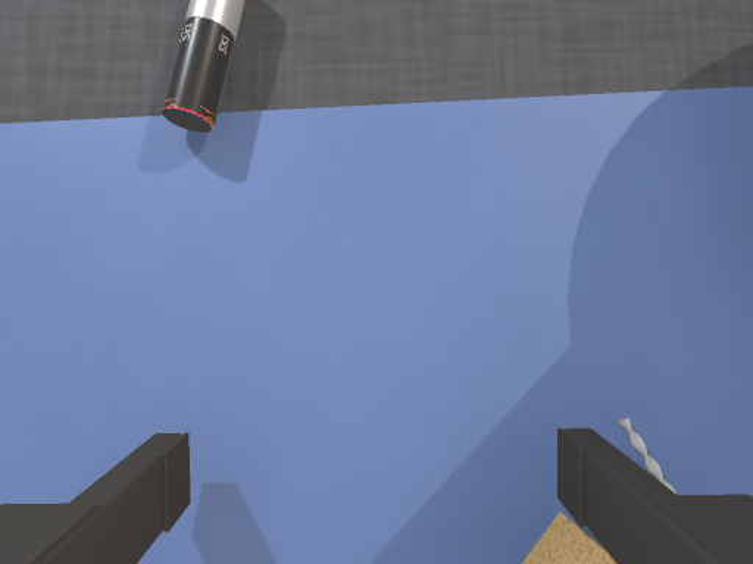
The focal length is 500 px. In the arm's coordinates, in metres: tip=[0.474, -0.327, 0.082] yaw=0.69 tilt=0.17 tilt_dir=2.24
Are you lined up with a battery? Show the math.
Battery: pixel (202, 63)
Spot straight below the gripper: (374, 456)
Error right in the picture ≈ -0.047 m
Error up in the picture ≈ 0.108 m
Picture right, in the arm's axes = (cos(yaw), sin(yaw)) = (cos(0.69), sin(0.69)) = (0.771, 0.637)
Picture up, in the arm's axes = (-sin(yaw), cos(yaw)) = (-0.637, 0.771)
Move = error right · picture right + error up · picture up = -0.047 · (0.771, 0.637) + 0.108 · (-0.637, 0.771) = (-0.105, 0.053) m
New position = tip + move = (0.474, -0.327) + (-0.105, 0.053) = (0.369, -0.274) m
Length of the move = √((-0.105)² + 0.053²) = 0.118 m
Lined up (within 0.02 m)? 0.118 ≥ 0.02, so no
